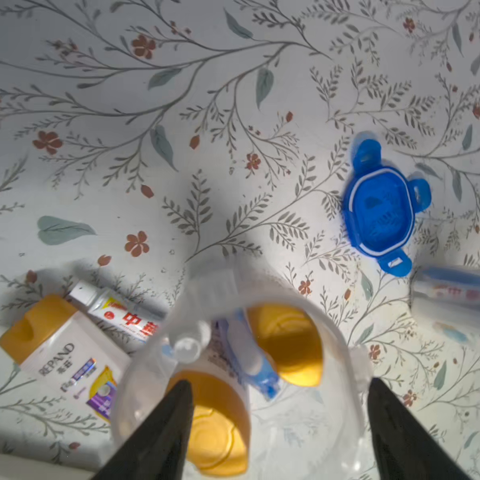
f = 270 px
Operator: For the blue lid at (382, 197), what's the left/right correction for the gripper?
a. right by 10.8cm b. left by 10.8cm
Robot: a.
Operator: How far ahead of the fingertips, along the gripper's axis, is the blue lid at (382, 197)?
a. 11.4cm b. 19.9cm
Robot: b.
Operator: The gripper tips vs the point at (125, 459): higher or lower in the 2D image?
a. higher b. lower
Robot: a.
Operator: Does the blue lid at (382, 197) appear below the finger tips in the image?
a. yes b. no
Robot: b.
